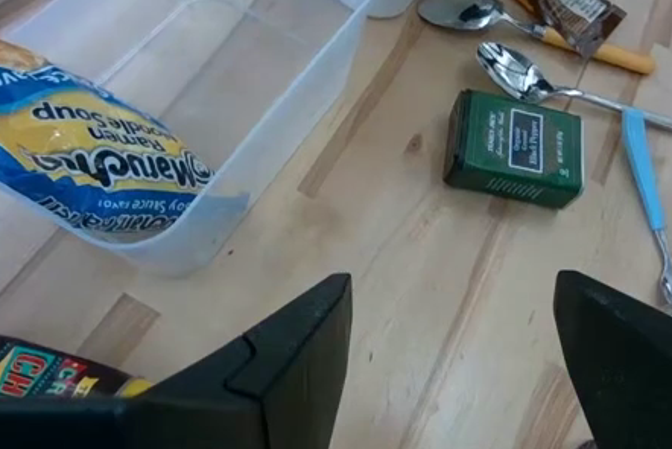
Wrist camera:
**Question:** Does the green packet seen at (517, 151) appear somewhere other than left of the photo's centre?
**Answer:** yes

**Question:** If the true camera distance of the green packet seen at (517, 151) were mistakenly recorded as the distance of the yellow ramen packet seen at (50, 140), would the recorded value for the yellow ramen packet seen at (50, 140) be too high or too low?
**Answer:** too high

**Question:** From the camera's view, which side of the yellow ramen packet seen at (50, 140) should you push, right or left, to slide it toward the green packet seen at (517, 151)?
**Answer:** left

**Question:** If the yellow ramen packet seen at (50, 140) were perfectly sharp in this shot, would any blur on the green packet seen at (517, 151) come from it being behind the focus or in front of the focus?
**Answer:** behind the focus

